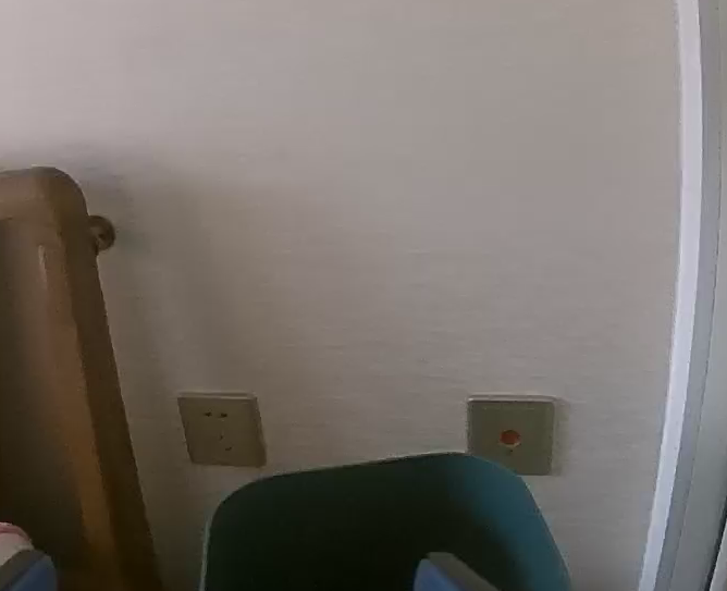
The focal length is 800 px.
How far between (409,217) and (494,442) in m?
0.23

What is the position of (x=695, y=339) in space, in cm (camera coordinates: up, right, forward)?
(-3.1, 27.9, 65.2)

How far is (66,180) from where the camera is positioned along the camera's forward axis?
26.23 inches

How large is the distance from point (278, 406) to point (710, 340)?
407 mm

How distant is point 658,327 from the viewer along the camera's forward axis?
714 millimetres

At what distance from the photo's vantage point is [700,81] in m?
0.58

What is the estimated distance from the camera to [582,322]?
72.2 centimetres

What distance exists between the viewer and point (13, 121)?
711 mm

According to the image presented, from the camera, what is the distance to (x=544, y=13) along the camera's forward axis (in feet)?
2.08

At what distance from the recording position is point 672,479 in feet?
2.31

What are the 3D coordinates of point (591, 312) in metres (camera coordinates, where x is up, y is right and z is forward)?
(-0.012, 0.204, 0.718)

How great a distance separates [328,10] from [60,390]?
40.1 cm

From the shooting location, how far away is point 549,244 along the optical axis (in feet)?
2.30

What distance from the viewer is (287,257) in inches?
28.88

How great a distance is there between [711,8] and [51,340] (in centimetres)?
60.4

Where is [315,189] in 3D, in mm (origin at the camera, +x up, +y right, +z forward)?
(91, -40, 709)

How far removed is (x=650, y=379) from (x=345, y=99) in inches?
14.54

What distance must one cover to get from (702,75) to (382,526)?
0.43 metres
